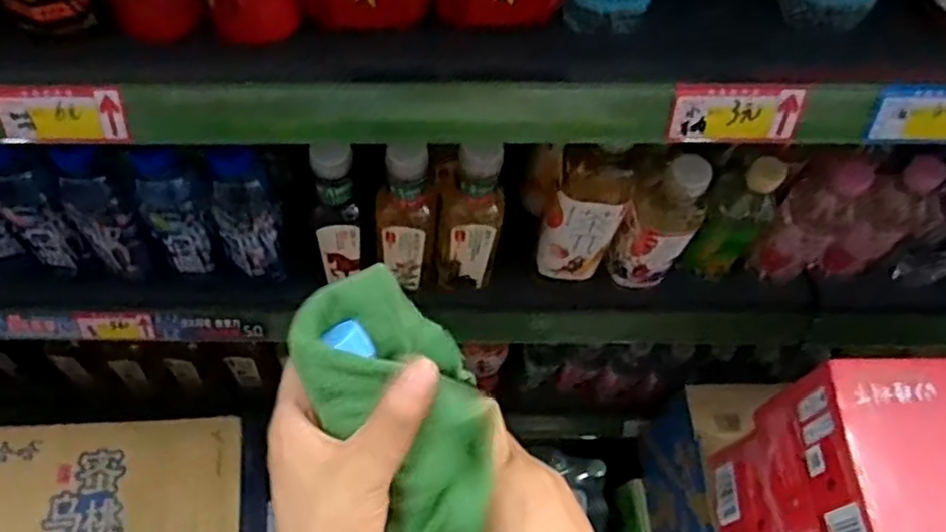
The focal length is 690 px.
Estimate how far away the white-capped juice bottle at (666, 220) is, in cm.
70.3
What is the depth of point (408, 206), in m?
0.664
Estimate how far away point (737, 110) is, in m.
0.470
